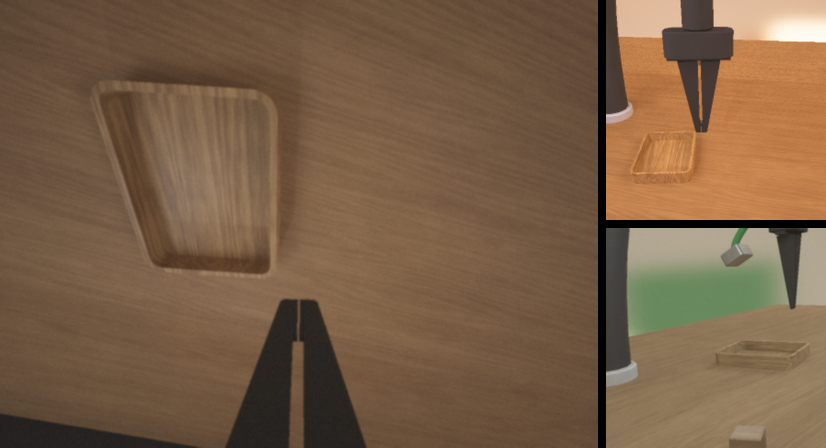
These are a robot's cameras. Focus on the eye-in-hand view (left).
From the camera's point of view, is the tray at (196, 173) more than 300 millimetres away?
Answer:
no
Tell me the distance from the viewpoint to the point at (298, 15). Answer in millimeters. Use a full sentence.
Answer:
The estimated depth of the point at (298, 15) from the camera is 124 millimetres.
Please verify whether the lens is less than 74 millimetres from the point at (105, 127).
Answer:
no
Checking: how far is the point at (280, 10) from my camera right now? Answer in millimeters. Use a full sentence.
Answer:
The distance between the camera and the point at (280, 10) comes out to 123 millimetres.
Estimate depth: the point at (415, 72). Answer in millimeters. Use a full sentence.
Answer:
Looking through the camera, the point at (415, 72) is about 134 millimetres away.
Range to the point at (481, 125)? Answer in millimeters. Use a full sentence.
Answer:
The distance from the camera to the point at (481, 125) is 146 millimetres.
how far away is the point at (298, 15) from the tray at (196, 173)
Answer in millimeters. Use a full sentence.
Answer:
The Euclidean distance from the tray at (196, 173) to the point at (298, 15) measures 113 millimetres.
